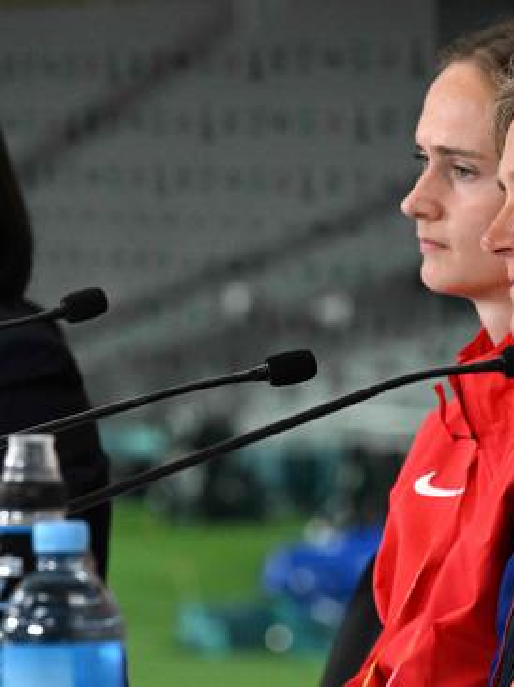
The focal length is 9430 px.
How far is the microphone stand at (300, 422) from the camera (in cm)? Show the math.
Edge pixels: (72, 501), (504, 361)
True size: about 26.0 cm
Size in pixels = sqrt((504 - 72)^2 + (501 - 361)^2) = 454 px
Distance from the camera = focal length * true size / size in pixels = 9430 * 26.0 / 454 = 540.0 cm
